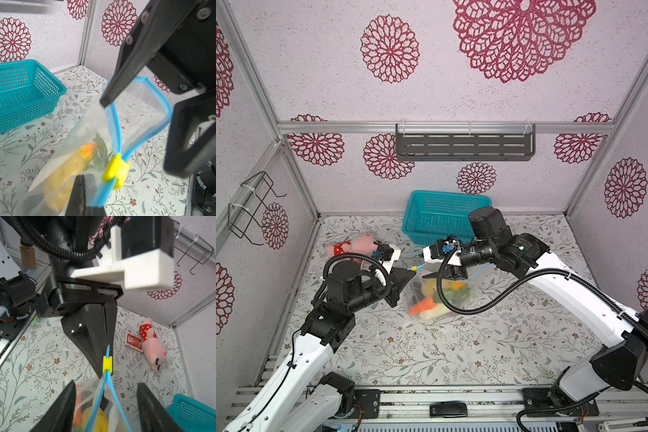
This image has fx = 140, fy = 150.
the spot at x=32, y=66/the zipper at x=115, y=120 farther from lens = The spot at x=32, y=66
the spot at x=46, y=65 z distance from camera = 70 cm
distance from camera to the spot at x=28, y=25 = 51 cm
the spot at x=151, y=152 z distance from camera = 54 cm
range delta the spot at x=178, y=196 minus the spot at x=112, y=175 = 37 cm
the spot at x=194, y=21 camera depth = 10 cm
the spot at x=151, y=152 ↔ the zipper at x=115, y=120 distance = 47 cm
